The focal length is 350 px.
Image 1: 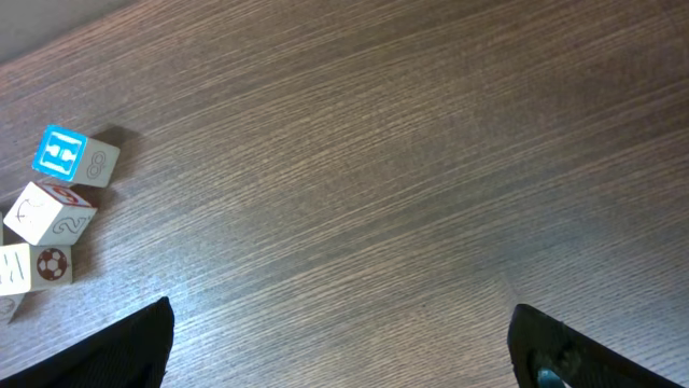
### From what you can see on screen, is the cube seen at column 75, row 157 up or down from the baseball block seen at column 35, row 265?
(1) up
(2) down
(1)

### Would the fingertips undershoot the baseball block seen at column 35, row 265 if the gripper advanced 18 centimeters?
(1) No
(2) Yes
(1)

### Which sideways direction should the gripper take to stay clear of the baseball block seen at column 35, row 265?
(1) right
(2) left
(1)

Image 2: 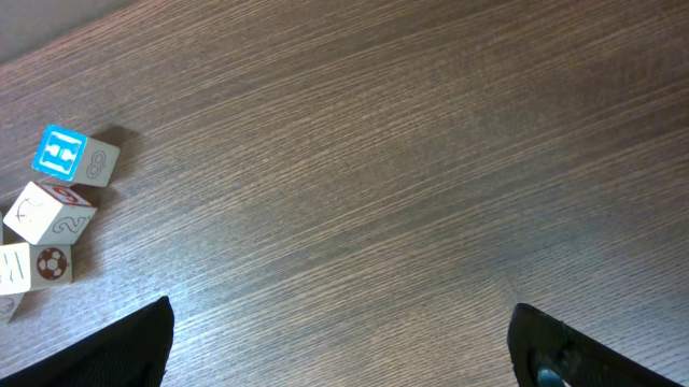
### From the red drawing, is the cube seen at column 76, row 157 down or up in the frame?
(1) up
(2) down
(1)

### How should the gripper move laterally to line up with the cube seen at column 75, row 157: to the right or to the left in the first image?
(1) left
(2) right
(1)

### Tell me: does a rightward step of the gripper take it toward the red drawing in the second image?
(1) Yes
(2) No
(2)

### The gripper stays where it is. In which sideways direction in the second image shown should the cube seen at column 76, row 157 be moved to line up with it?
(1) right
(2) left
(1)

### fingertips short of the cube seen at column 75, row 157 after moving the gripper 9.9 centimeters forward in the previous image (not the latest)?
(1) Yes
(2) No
(1)

